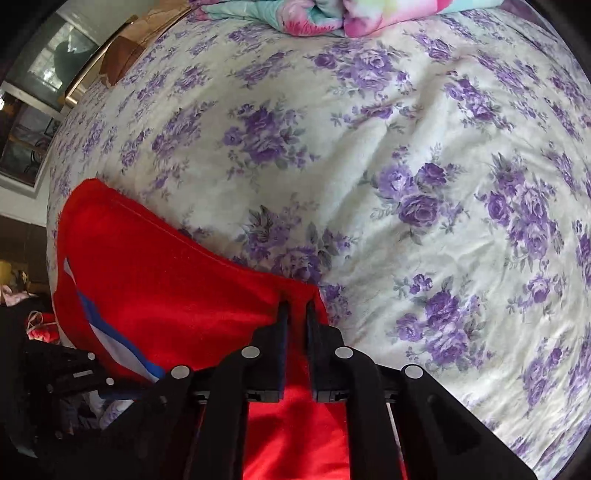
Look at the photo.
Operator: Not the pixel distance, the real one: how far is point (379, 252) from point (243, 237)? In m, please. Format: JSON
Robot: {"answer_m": 0.077}
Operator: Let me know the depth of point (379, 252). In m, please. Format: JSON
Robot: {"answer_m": 0.111}
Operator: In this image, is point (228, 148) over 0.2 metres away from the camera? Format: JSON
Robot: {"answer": false}
